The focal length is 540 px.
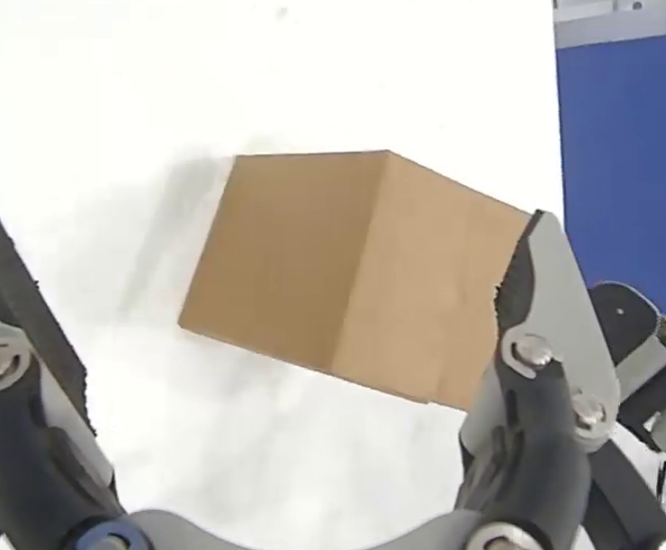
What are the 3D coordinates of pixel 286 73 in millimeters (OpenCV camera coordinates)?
(-23, -100, 257)

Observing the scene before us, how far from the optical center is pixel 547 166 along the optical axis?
58.2cm

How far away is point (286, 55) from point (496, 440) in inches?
8.70

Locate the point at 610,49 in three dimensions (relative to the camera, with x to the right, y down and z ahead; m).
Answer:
(0.558, -0.449, 1.037)

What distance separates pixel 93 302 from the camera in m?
0.19

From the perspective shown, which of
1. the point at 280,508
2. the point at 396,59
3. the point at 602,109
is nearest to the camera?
the point at 280,508

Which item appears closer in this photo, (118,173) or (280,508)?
(118,173)

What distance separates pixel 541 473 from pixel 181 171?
18.0cm

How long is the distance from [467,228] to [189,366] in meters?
0.13

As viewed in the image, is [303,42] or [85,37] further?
[303,42]

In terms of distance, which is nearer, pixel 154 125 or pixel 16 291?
pixel 16 291

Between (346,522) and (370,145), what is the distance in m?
0.23

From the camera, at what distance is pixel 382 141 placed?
33.2 cm

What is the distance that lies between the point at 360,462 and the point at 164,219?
216mm

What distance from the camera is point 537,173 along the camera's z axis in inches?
21.95

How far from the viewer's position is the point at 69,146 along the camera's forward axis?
0.17 metres

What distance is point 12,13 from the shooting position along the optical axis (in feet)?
0.50

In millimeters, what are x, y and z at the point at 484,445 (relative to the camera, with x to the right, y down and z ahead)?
(23, 26, 87)

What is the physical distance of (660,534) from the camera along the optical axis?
0.258 feet

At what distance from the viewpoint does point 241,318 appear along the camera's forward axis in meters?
0.20

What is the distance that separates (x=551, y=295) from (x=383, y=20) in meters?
0.27

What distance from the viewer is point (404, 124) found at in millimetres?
348

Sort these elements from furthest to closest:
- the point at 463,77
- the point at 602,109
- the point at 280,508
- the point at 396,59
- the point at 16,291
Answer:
1. the point at 602,109
2. the point at 463,77
3. the point at 396,59
4. the point at 280,508
5. the point at 16,291
